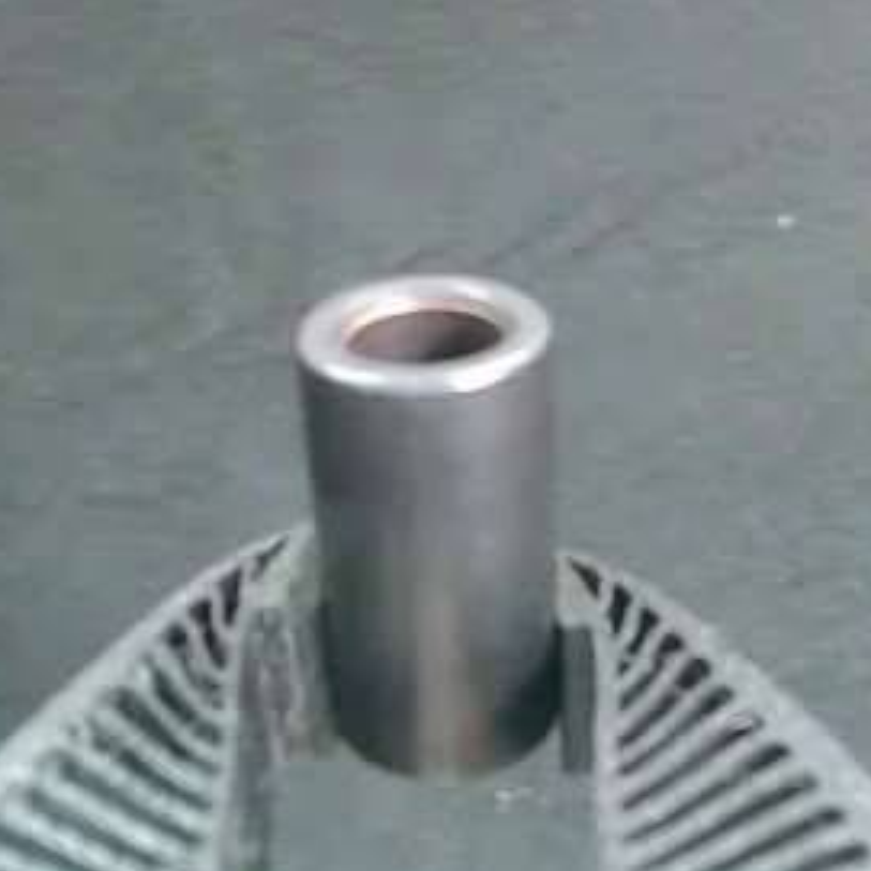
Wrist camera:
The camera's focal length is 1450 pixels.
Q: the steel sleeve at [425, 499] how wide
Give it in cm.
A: 1.9cm
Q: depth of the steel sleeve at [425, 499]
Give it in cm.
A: 11.0cm
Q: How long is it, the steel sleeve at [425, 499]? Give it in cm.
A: 4.2cm
